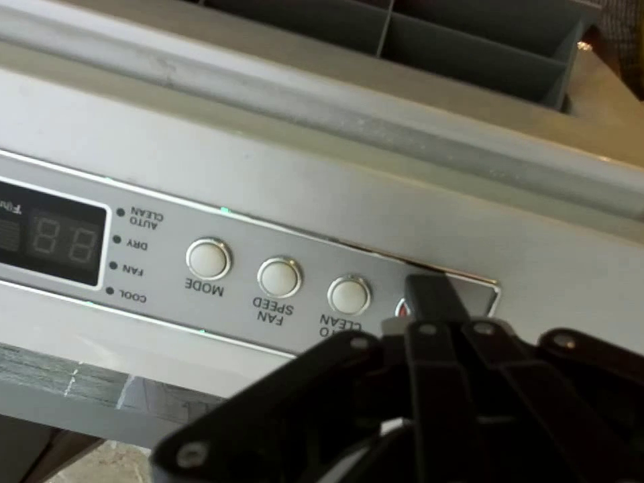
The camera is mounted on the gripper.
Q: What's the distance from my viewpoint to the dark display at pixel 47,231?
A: 17.5 centimetres
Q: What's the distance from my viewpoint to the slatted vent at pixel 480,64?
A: 20.6 centimetres
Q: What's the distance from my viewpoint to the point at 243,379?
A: 18.8 centimetres
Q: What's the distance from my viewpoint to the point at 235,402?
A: 9.9 centimetres
